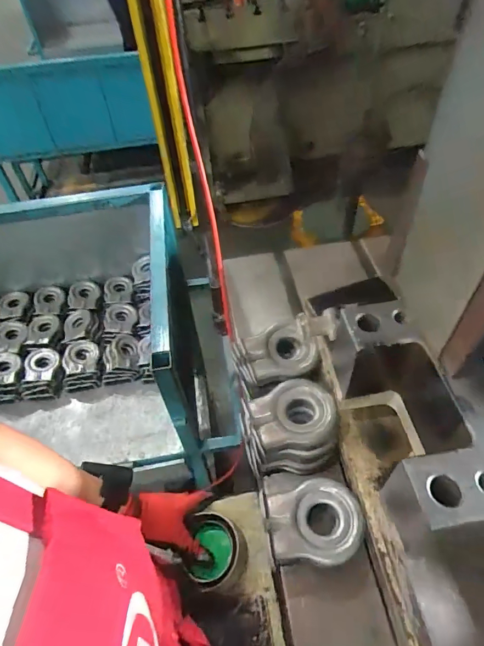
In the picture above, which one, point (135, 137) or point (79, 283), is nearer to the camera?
point (79, 283)

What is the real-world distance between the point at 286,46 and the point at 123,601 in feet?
7.74

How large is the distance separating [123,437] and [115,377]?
16.6 cm

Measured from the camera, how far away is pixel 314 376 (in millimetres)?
629

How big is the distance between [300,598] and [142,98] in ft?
5.61

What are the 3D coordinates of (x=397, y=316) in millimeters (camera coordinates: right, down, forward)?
(177, -8, 470)

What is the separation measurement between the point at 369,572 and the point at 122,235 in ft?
3.37

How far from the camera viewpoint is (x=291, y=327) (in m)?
0.67

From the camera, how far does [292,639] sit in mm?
482

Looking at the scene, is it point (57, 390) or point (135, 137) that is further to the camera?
point (135, 137)

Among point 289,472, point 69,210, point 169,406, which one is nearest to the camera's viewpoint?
point 289,472

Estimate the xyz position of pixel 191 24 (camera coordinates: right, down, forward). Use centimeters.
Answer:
(-21.3, -126.3, 174.6)

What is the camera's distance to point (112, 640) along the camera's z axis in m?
0.24

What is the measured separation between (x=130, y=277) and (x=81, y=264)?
5.98 inches

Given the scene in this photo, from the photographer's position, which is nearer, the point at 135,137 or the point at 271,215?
the point at 135,137

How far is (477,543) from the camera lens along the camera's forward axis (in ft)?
1.35

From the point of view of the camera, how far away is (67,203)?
105.5cm

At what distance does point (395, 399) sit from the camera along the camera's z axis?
1.722 ft

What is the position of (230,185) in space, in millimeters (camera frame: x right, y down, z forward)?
(-75, -870, 2604)

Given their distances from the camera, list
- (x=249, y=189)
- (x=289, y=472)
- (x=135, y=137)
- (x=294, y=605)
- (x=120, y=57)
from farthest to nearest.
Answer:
(x=249, y=189)
(x=135, y=137)
(x=120, y=57)
(x=289, y=472)
(x=294, y=605)

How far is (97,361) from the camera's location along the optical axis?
1160 mm

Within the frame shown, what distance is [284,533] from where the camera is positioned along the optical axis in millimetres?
502

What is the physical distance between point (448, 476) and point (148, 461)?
2.753 feet
